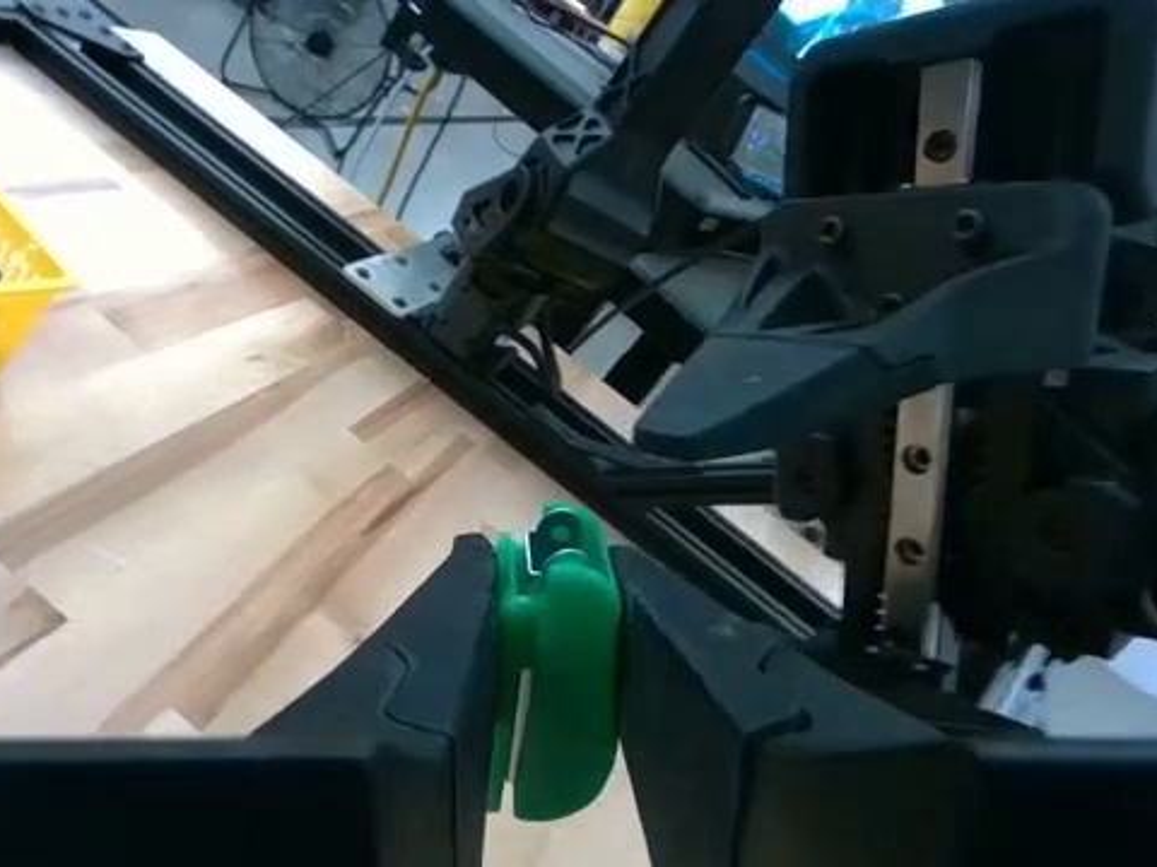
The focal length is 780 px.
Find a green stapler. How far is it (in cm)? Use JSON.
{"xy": [550, 656], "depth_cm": 8.9}
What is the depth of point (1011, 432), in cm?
15.2
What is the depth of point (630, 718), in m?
0.089
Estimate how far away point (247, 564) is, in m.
0.317
